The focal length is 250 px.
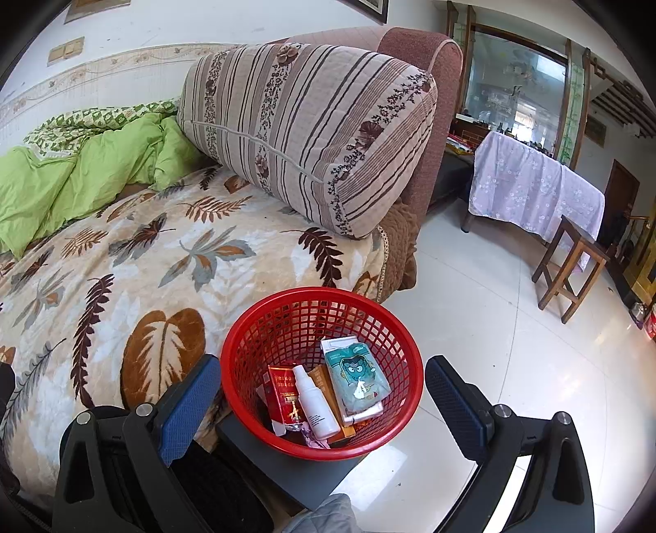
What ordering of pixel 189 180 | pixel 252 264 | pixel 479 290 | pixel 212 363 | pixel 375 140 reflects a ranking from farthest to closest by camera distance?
pixel 479 290 → pixel 189 180 → pixel 252 264 → pixel 375 140 → pixel 212 363

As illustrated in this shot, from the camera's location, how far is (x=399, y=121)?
0.286 metres

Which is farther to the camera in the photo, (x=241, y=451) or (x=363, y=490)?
(x=363, y=490)

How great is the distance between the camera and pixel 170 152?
0.575 m

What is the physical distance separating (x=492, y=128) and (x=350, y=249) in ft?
9.834

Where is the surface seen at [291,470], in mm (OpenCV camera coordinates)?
(-46, 268, 286)

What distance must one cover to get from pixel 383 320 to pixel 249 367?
171 millimetres

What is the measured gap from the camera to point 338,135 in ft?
1.074

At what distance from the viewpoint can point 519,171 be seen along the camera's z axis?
111.8 cm

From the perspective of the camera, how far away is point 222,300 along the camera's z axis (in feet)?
0.996

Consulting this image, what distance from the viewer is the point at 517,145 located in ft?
3.410

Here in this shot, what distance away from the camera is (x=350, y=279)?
0.428 m

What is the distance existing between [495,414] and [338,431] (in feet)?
0.753

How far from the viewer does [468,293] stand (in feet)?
3.439

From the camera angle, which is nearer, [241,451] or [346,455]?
[346,455]

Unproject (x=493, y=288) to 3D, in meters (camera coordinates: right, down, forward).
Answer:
(0.889, 0.031, 1.099)

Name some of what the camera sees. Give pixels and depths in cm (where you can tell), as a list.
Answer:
- dark flat block (287,468): 28.8 cm
- striped cushion (312,127): 34.8 cm
- white box (336,342): 32.0 cm
- teal pouch (357,381): 26.2 cm
- orange-brown carton (322,377): 29.8 cm
- red mesh basket (254,328)

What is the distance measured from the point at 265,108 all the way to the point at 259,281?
1.187ft
